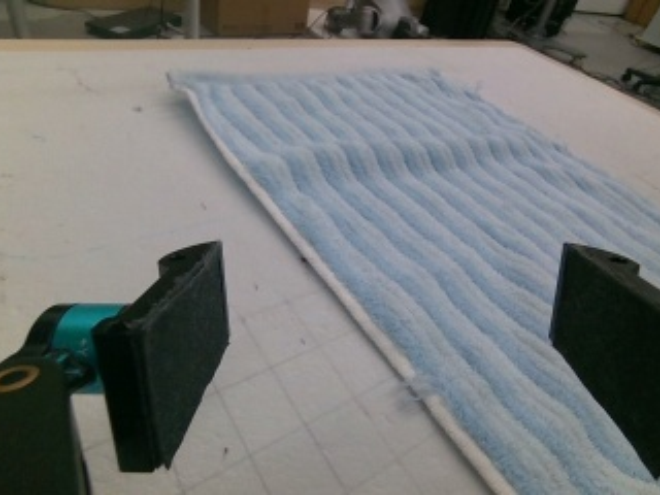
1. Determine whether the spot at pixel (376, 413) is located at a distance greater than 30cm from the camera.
no
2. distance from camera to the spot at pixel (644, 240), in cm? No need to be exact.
27cm
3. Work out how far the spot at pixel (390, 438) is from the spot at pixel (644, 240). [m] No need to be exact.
0.23m
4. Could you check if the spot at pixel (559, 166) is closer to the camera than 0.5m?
yes
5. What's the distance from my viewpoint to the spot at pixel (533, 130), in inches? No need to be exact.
14in
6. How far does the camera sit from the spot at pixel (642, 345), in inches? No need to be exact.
3in
